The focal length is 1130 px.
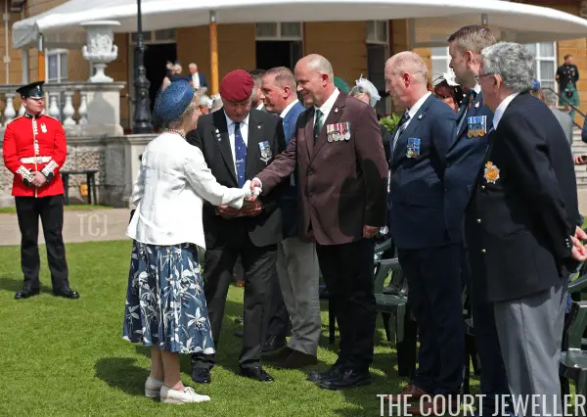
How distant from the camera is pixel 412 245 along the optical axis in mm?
6312

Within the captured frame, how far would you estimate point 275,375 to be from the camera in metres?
7.36

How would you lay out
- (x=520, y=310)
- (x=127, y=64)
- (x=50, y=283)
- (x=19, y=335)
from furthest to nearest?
(x=127, y=64) > (x=50, y=283) > (x=19, y=335) > (x=520, y=310)

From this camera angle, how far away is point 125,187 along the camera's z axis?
19.4 meters

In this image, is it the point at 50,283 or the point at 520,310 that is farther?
the point at 50,283

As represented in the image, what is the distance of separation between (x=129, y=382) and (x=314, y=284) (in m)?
1.44

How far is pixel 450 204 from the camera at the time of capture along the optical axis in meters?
5.95

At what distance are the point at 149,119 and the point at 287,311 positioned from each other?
12.4 meters

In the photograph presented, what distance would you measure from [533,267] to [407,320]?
7.57ft

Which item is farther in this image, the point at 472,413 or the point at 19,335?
the point at 19,335

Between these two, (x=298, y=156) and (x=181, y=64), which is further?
(x=181, y=64)

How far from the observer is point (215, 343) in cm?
720

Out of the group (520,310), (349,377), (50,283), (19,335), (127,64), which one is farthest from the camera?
(127,64)

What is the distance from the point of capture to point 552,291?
4855 millimetres

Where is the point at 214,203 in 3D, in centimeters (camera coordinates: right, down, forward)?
(-46, -3, 663)

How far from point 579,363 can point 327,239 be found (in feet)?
6.71

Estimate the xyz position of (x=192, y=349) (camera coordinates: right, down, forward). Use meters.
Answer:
(-0.58, 0.81, 6.48)

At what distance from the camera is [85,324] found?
9.20m

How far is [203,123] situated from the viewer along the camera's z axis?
7.33 m

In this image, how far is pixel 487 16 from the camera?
22.8 meters

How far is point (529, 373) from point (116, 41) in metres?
21.2

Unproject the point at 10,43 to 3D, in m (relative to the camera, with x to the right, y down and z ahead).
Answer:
(-7.19, -4.19, 28.80)

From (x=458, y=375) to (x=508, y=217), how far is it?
5.57ft
